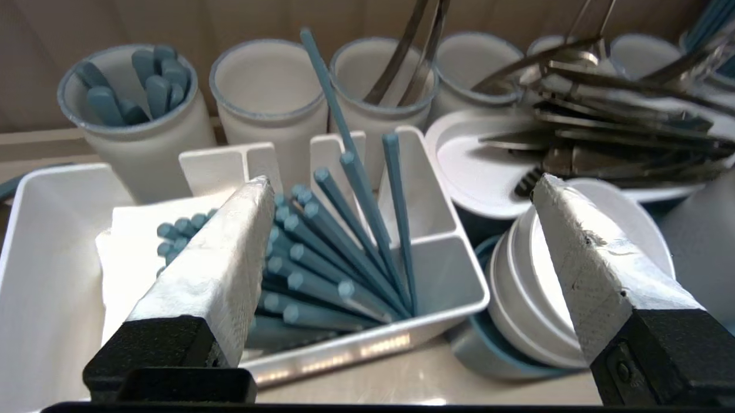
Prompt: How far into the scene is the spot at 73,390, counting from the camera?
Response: 26.2 centimeters

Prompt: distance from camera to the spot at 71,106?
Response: 29.7 centimeters

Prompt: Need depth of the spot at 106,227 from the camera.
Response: 30.4 centimeters

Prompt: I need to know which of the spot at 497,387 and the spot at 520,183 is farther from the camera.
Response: The spot at 497,387

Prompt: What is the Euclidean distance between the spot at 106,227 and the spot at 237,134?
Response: 12.8 centimeters

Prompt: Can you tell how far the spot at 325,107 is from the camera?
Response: 34.6 centimeters

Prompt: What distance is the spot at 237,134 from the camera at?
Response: 33.6 centimeters

